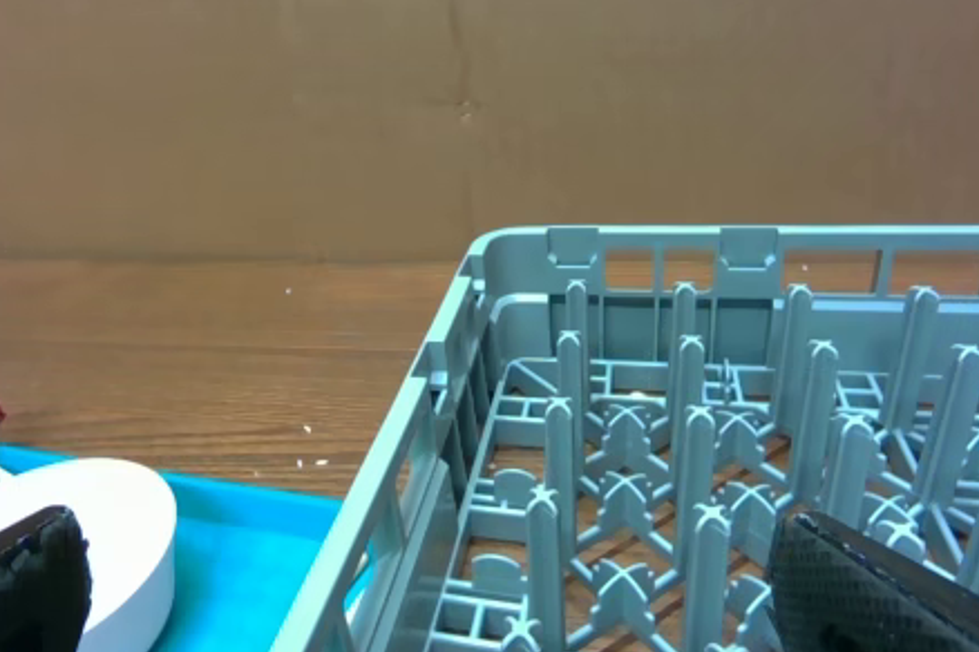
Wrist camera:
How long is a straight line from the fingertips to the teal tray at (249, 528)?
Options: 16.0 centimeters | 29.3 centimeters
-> 29.3 centimeters
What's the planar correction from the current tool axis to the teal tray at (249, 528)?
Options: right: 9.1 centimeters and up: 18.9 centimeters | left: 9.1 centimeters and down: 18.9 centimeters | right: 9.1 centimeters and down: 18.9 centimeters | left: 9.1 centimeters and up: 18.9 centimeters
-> left: 9.1 centimeters and down: 18.9 centimeters
